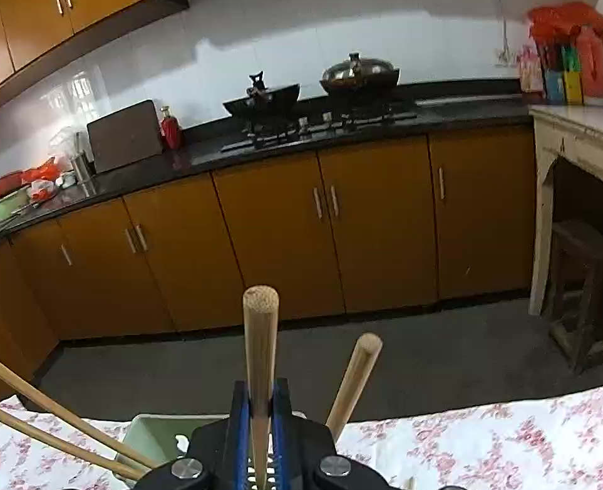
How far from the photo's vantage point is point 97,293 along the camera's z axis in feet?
5.305

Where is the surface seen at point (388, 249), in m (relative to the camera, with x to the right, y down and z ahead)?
(0.325, 0.011, 1.421)

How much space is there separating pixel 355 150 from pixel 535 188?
69.6cm

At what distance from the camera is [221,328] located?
5.576ft

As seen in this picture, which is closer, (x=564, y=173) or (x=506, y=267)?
(x=564, y=173)

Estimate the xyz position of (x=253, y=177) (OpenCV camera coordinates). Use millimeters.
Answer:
(-165, -241, 1341)

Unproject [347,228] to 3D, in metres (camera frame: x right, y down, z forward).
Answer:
(0.166, -0.062, 1.400)

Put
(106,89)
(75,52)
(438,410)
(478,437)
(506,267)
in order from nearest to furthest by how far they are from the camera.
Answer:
(478,437) → (438,410) → (506,267) → (75,52) → (106,89)

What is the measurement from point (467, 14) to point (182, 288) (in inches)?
72.52

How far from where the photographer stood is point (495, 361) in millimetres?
1201

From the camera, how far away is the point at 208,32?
164.1 cm

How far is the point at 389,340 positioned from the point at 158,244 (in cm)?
99.1

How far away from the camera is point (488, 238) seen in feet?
4.471

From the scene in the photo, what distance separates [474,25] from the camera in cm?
150.4

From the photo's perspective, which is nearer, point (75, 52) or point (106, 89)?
point (75, 52)

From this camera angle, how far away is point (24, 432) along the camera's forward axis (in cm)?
16.3

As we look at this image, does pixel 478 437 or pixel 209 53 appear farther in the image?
pixel 209 53

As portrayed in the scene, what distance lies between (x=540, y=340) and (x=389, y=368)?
60.5 centimetres

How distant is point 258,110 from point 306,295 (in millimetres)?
751

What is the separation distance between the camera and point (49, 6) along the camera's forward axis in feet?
4.057

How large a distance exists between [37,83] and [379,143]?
1.973 meters

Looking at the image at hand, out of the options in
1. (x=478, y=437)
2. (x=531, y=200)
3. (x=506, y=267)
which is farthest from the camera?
(x=506, y=267)

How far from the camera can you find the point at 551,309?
1.186m
